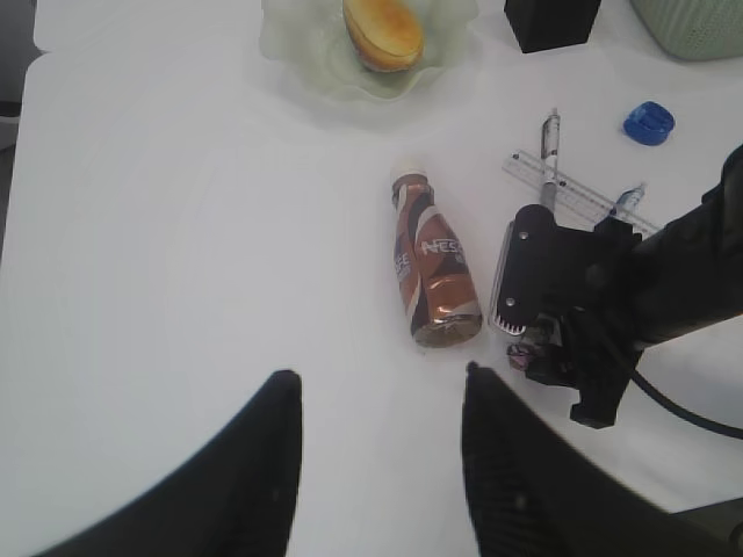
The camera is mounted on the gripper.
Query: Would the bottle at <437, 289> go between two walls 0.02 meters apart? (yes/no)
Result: no
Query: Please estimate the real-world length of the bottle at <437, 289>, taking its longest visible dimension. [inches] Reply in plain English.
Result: At full length, the bottle at <437, 289> measures close to 6.4 inches.
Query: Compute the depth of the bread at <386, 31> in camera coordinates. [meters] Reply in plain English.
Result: The z-distance from the camera to the bread at <386, 31> is 0.552 meters.
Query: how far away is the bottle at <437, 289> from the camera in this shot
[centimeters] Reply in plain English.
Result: The estimated depth of the bottle at <437, 289> from the camera is 42.6 centimeters.
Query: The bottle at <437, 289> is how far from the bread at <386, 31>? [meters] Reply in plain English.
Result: The segment joining the bread at <386, 31> and the bottle at <437, 289> has a length of 0.275 meters.
